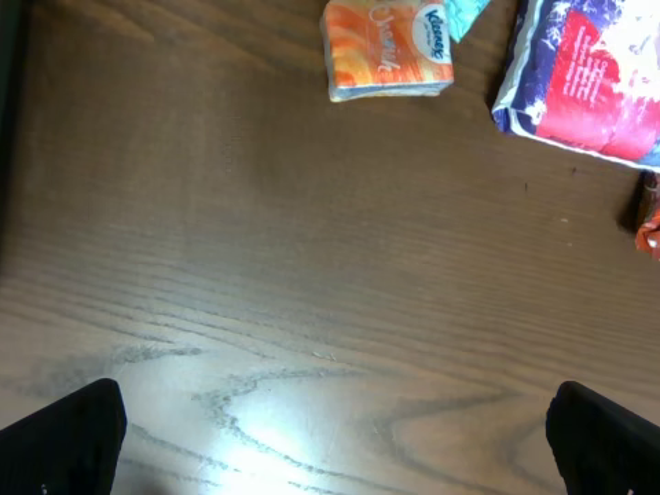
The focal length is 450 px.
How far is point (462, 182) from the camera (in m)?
0.30
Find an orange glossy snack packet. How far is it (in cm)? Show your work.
Position in the image: (387, 35)
Edges: (325, 51), (448, 44)
Span in the image = √((448 − 325)² + (51 − 44)²) = 123 px
Real span ≈ 7.3 cm
Depth = focal length × real span / span in the image = 450 × 7.3 / 123 = 26.7 cm
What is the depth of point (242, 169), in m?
0.28
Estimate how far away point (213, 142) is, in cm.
27.7
